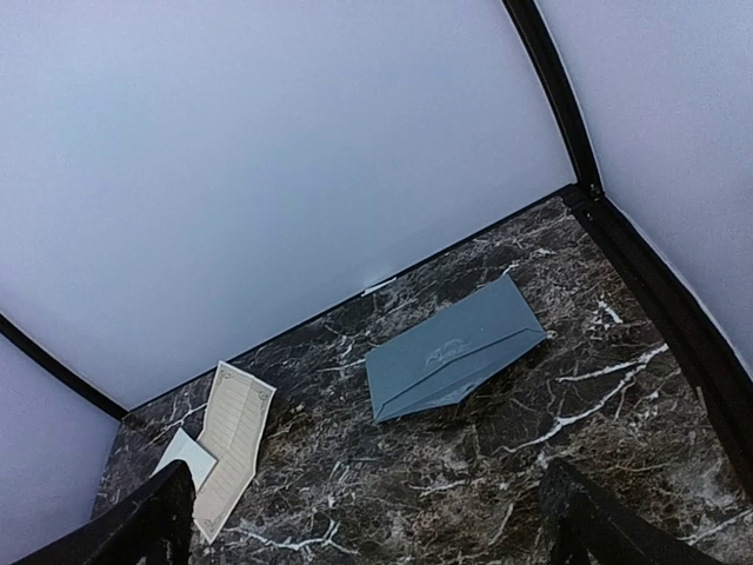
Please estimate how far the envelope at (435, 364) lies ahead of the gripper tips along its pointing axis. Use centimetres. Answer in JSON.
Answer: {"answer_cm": 31.4}
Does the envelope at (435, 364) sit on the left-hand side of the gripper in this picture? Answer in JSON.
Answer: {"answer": false}
